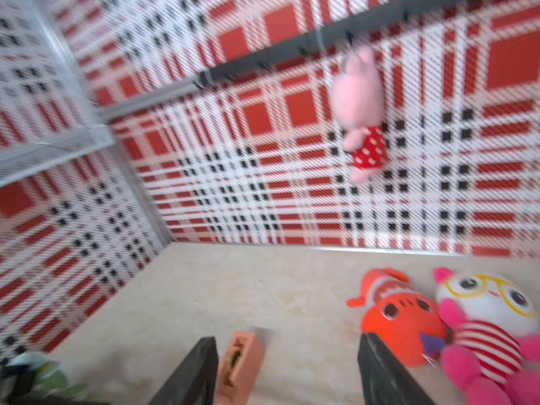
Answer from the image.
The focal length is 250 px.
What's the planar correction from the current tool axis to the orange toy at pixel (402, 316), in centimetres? Right by 16.4 cm; down by 19.8 cm
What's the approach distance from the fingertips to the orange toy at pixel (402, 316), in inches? 7.9 in
